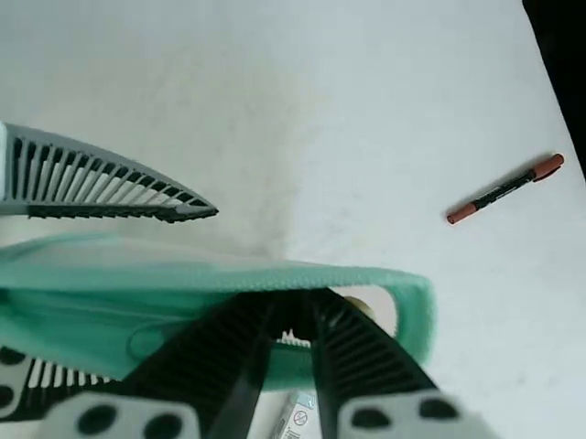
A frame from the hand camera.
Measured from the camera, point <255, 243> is 10.5 inches away.
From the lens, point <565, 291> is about 12.1 inches away.
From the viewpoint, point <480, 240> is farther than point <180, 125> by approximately 1.6 inches.
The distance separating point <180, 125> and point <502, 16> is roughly 8.6 inches.
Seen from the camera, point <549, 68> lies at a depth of 11.1 inches.
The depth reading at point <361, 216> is 10.8 inches.
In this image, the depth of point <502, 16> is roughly 10.7 inches.
